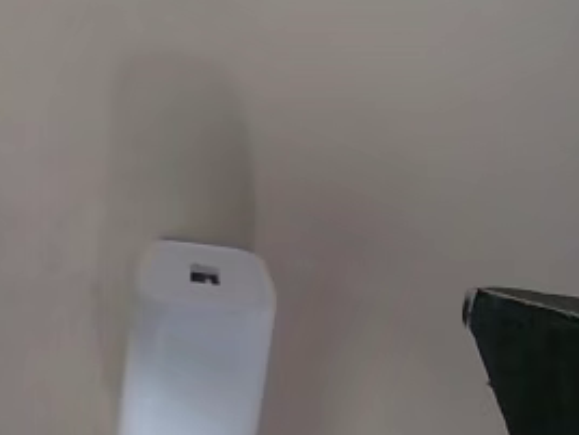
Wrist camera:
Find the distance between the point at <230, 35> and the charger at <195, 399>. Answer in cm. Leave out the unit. 6.8
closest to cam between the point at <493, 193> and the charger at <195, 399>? charger at <195, 399>
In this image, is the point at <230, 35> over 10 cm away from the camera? yes
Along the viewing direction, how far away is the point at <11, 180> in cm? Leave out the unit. 16.2
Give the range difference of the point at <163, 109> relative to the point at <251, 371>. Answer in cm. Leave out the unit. 2.1
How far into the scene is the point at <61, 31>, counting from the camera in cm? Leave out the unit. 15.7
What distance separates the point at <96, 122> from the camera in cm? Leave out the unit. 16.2
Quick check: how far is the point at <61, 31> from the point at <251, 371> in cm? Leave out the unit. 7.2
